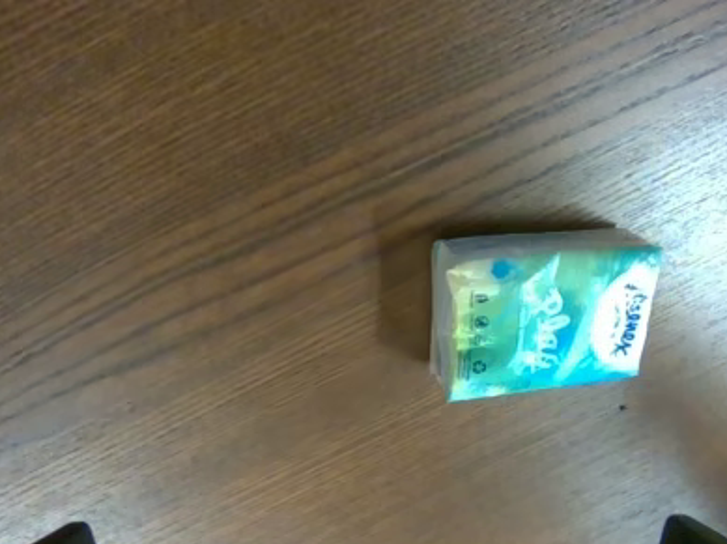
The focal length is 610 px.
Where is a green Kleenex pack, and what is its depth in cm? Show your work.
Position in the image: (541, 296)
Edges: (542, 234), (550, 388)
Size in the image = √((550 − 542)² + (388 − 234)²) = 154 px
Real size ≈ 5.3 cm
Distance = focal length × real size ÷ size in the image = 610 × 5.3 ÷ 154 = 21.0 cm
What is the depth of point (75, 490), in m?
0.227
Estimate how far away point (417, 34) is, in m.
0.181
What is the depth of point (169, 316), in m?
0.205
